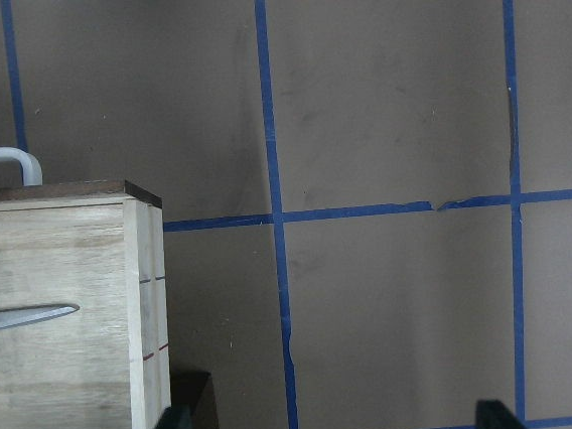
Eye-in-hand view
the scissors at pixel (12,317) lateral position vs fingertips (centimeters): 23.1 to the left
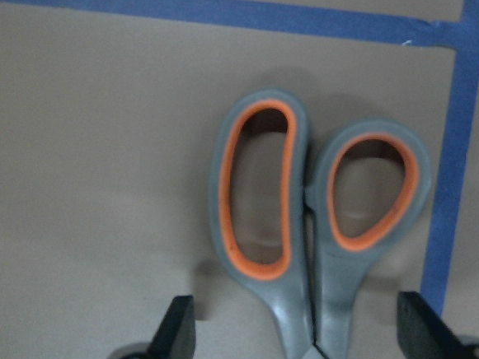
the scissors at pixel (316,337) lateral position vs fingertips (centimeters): 0.7 to the right
